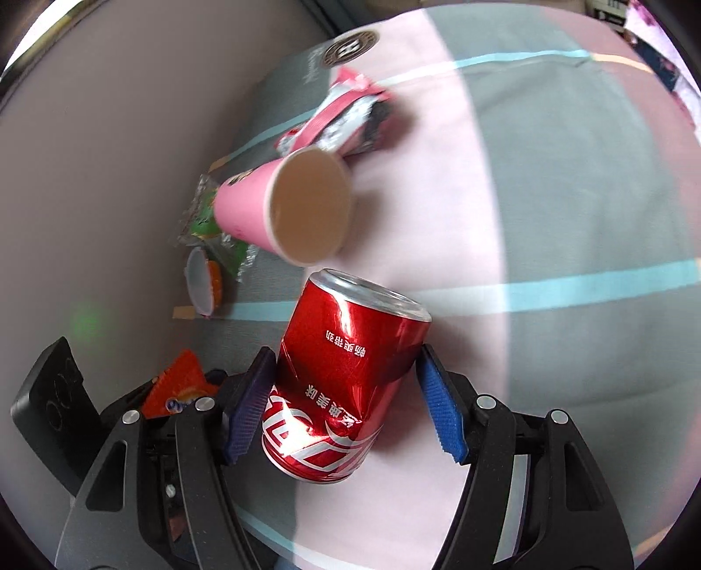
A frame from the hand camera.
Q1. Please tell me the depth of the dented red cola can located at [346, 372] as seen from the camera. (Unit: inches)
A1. 3.8 in.

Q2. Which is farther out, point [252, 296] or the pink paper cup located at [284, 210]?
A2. Point [252, 296].

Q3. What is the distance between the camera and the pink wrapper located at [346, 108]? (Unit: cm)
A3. 16.3 cm.

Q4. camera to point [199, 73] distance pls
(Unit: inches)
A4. 13.3 in.

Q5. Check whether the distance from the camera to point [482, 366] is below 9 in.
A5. Yes.

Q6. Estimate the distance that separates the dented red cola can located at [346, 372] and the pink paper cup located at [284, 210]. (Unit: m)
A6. 0.088 m.

